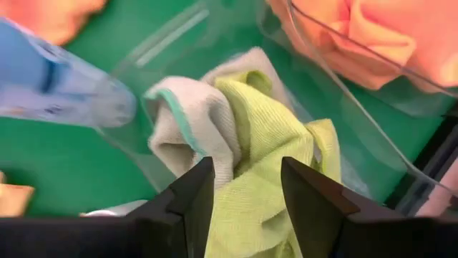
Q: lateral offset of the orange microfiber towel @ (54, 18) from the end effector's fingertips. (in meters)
left by 0.210 m

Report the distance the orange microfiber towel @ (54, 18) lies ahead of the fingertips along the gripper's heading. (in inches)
7.7 in

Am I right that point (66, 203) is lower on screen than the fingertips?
yes

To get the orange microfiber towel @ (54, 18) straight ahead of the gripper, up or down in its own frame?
up

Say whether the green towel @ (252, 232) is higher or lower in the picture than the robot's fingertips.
lower

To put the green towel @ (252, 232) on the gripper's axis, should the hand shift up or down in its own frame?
down

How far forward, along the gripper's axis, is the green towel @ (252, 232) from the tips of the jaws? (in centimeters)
2.0 cm

